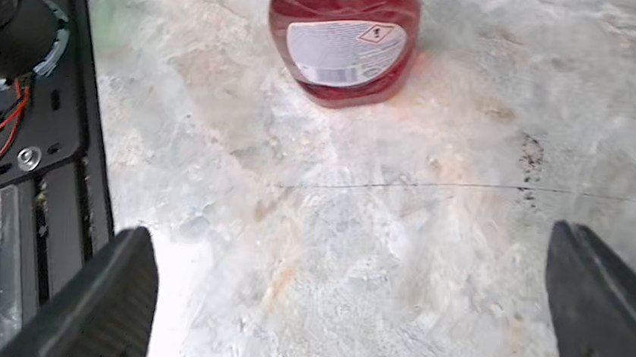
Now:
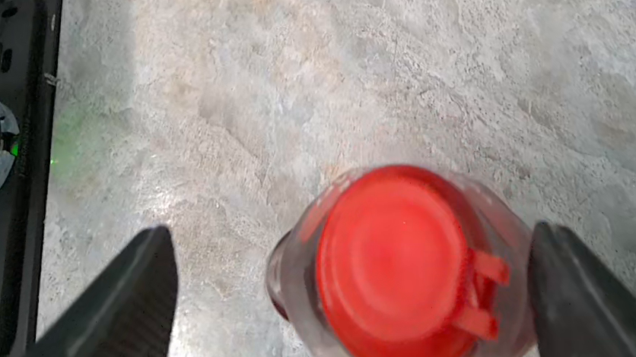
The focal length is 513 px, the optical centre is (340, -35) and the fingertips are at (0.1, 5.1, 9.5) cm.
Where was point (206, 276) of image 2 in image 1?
[217, 89]
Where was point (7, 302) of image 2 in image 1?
[81, 121]
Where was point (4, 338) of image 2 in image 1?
[83, 142]
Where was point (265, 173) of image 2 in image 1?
[251, 26]
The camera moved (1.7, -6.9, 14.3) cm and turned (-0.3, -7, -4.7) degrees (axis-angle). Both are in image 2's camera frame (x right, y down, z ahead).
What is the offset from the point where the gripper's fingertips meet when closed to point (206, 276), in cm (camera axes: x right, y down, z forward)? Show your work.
Match in image 1: (217, 89)
Lens distortion: small
Without the rotation = (217, 89) rotated by (0.3, 7, 4.7) degrees = (272, 76)
Disparity in y = 76 − 276 = -200 px
Pixels from centre = 76 − (-35) = 111 px
Depth = (focal length × move down − pixels from centre × move ahead) / disparity = (513 × (-6.9) − 111 × 14.3) / (-200) = (-3539.7 − 1587.3) / (-200) = -5127 / (-200) = 25.6 cm
Right of the camera ≈ -6.7 cm
Down from the camera ≈ 14.5 cm
From the fingertips = (right, down, depth) − fingertips = (-6.7, 14.5, 25.6) − (0.1, 5.1, 9.5) = (-6.8, 9.4, 16.1) cm
Is that point where the fingertips would close? no
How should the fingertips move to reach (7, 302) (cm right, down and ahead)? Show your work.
Match in image 1: (81, 121)
Lens distortion: small
Without the rotation = (81, 121) rotated by (0.3, 7, 4.7) degrees = (145, 92)
Disparity in y = 92 − 302 = -210 px
Pixels from centre = 92 − (-35) = 127 px
Depth = (focal length × move down − pixels from centre × move ahead) / disparity = (513 × (-6.9) − 127 × 14.3) / (-210) = (-3539.7 − 1816.1) / (-210) = -5355.8 / (-210) = 25.5 cm
Right of the camera ≈ -16.6 cm
Down from the camera ≈ 15.7 cm
From the fingertips = (right, down, depth) − fingertips = (-16.6, 15.7, 25.5) − (0.1, 5.1, 9.5) = (-16.7, 10.6, 16.0) cm
Is that point where the fingertips would close? no
